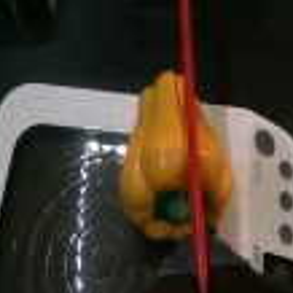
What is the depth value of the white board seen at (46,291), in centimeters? The camera is separated from the white board seen at (46,291) by 22.4 cm.
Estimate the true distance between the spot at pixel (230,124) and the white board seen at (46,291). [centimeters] A string stretched from the spot at pixel (230,124) to the white board seen at (46,291) would measure 12.2 cm.
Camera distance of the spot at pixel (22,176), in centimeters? The distance from the camera to the spot at pixel (22,176) is 24.7 cm.
